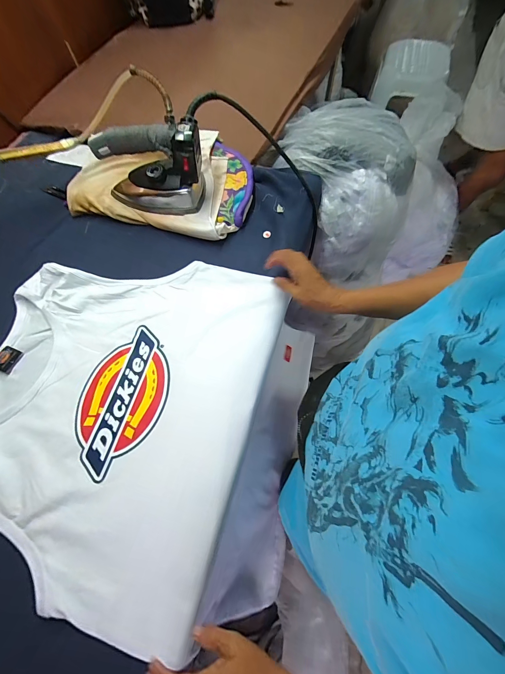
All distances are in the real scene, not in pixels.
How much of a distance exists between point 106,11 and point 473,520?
1533 millimetres

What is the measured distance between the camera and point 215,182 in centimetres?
61.4

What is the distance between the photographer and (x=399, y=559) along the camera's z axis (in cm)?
16.1

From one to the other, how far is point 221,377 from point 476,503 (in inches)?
14.62

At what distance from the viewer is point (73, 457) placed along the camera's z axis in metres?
0.42

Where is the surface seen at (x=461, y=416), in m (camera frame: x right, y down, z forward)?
(0.133, 0.050, 0.182)

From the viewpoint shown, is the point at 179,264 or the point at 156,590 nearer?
the point at 156,590

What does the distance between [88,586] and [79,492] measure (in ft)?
0.36

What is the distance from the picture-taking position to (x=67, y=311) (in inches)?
20.41

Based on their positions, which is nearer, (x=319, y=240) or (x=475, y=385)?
(x=475, y=385)

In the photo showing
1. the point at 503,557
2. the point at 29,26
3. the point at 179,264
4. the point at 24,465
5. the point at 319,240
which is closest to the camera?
the point at 503,557

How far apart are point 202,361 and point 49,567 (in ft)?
1.07

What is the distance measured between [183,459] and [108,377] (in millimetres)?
183

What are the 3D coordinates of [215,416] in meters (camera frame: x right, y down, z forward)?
(-0.059, 0.127, 0.460)

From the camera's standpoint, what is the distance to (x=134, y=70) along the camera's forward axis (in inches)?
20.82

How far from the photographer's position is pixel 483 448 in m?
0.16

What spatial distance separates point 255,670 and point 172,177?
2.338 feet

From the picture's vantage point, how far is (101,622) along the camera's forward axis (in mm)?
336

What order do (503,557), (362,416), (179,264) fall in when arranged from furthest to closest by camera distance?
(179,264) > (362,416) > (503,557)

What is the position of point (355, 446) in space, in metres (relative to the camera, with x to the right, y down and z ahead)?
(0.091, 0.097, 0.252)

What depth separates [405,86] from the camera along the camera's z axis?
1.20 meters

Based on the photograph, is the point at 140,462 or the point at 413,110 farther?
the point at 413,110

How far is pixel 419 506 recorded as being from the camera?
0.17 m
